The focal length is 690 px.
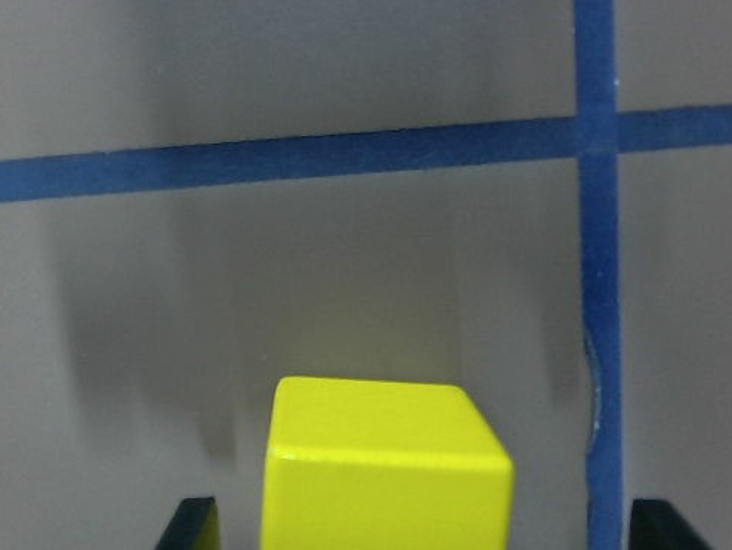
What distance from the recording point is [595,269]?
183 millimetres

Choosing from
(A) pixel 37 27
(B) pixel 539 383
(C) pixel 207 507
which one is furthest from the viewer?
(B) pixel 539 383

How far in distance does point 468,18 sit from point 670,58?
52 mm

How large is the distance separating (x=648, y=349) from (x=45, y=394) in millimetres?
161

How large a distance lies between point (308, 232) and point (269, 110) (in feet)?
0.104

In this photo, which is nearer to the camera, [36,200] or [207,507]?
[207,507]

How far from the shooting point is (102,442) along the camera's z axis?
7.22 inches

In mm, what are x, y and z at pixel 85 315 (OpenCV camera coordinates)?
(-72, 10, 177)

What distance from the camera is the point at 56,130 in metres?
0.168

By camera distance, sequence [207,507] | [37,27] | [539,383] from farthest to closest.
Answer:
[539,383] > [37,27] > [207,507]

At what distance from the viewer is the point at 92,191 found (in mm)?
171

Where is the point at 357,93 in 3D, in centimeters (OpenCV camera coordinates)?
(-0.2, -4.5, 17.1)

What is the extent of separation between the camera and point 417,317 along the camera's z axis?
0.599 feet

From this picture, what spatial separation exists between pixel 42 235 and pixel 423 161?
0.319 ft

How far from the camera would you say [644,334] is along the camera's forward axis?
18.7 centimetres

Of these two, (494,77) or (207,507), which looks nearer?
(207,507)

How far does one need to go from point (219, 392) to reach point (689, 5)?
0.154m

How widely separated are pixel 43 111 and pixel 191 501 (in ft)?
0.327

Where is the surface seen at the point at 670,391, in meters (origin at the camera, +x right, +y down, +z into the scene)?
(0.084, 0.032, 0.191)

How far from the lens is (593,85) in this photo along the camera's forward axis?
17.4 centimetres

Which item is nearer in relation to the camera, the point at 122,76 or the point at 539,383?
the point at 122,76

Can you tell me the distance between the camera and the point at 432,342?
0.184 meters

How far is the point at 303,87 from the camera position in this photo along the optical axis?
0.170 metres
